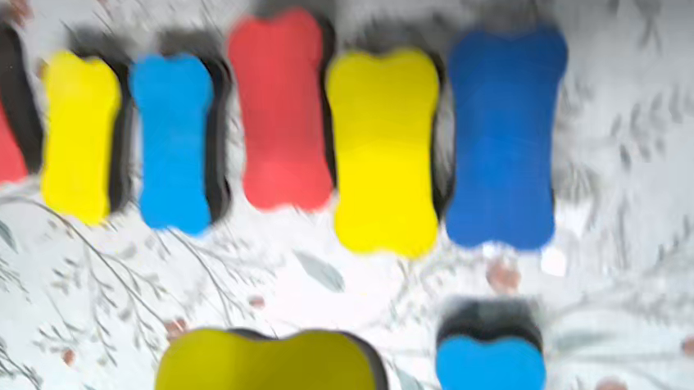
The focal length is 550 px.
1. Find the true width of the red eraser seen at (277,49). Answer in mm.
I'd put it at 32 mm.
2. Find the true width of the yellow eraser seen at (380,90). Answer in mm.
I'd put it at 34 mm.
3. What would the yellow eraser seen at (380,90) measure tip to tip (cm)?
Maybe 7 cm.
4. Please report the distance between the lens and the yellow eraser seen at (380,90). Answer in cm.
I'd estimate 19 cm.
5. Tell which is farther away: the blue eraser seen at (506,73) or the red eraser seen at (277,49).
The red eraser, it's more distant.
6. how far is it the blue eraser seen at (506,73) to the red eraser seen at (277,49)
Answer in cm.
Just about 8 cm.
